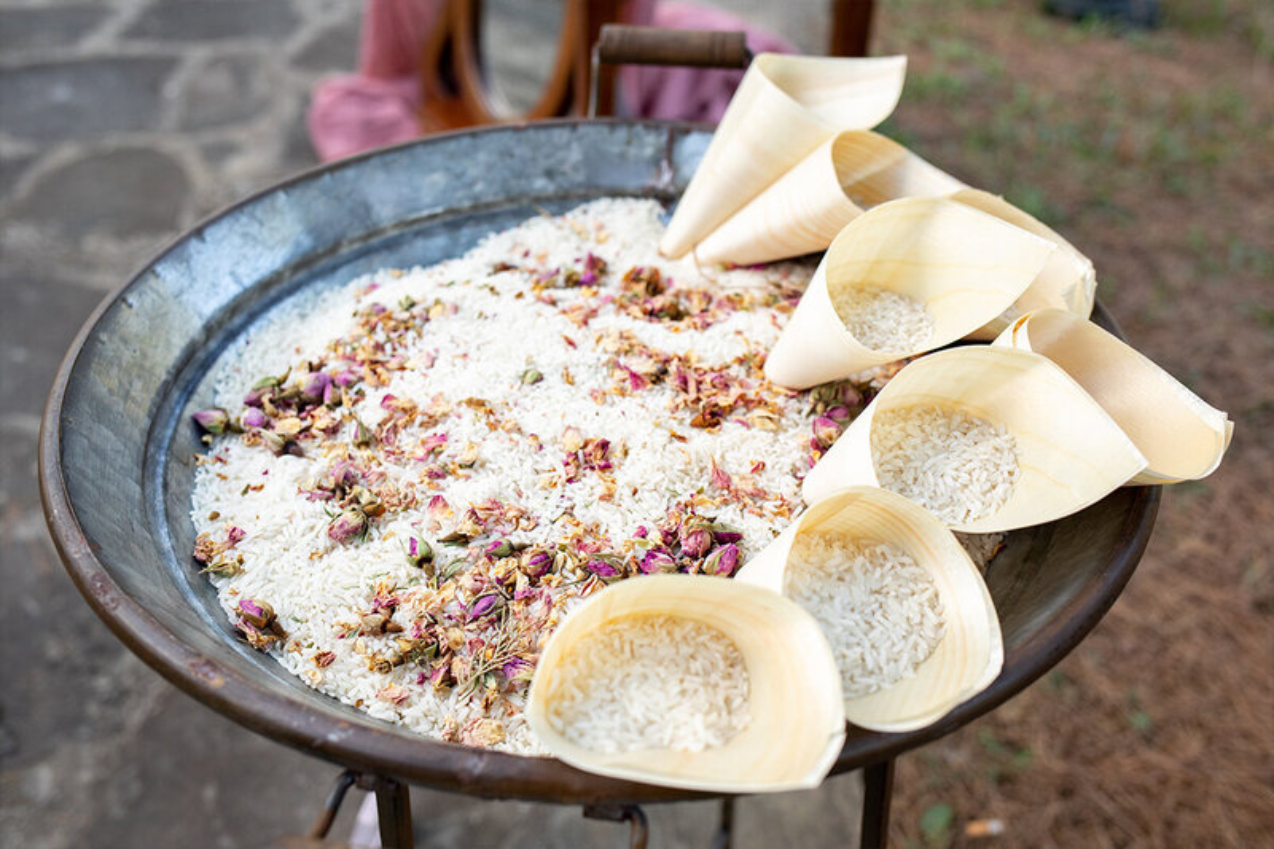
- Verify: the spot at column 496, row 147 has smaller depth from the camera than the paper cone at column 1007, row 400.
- No.
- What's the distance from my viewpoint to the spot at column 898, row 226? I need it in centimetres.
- I'd estimate 45 cm.
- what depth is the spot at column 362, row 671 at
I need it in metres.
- Close to 0.39 m.
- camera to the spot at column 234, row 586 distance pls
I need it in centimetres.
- Somewhere near 40 cm.
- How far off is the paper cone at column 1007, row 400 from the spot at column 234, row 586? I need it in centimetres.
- 24 cm
